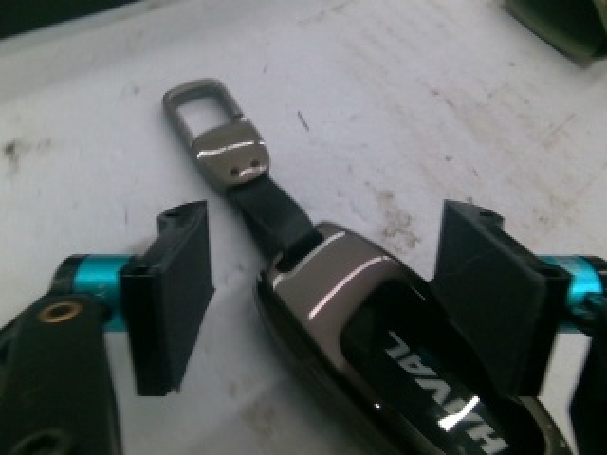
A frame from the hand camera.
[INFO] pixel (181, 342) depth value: 78 mm
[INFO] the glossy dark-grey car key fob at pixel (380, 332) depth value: 86 mm
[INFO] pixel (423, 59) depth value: 172 mm
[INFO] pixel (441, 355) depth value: 85 mm
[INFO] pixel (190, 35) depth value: 150 mm
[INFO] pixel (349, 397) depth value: 80 mm
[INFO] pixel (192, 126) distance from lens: 133 mm
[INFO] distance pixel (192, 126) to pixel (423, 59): 101 mm
